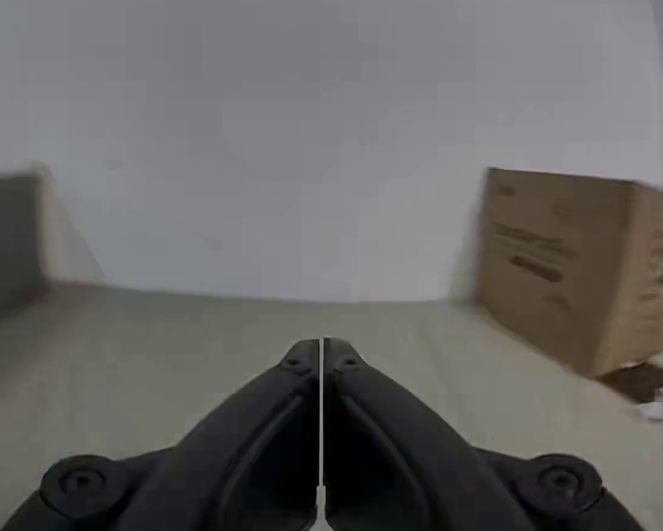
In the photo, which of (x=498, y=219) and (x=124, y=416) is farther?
(x=498, y=219)

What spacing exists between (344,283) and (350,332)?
0.227 metres

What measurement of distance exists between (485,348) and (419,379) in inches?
10.48

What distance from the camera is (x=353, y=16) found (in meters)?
0.887

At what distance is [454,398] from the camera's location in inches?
26.20

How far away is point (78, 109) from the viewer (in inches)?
32.12

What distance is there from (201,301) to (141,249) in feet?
0.838

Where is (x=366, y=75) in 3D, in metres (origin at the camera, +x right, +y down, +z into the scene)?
(0.114, -0.582, 0.954)

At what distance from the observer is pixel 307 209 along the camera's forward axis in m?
1.043

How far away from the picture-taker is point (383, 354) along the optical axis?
83.7 centimetres

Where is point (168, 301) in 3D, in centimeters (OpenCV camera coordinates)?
(-48.7, 12.5, 97.4)

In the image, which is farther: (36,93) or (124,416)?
(36,93)

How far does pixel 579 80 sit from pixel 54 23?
2061 millimetres

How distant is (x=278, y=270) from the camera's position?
1082 millimetres

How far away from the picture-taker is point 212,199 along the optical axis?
98.3 cm

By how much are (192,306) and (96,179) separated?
50.4 cm

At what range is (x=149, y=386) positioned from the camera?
23.39 inches

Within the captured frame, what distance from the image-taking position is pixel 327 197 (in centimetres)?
104.4

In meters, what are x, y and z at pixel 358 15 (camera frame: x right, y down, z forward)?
(0.094, -0.778, 0.888)

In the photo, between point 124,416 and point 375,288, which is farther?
point 375,288

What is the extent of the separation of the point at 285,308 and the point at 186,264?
1.113ft
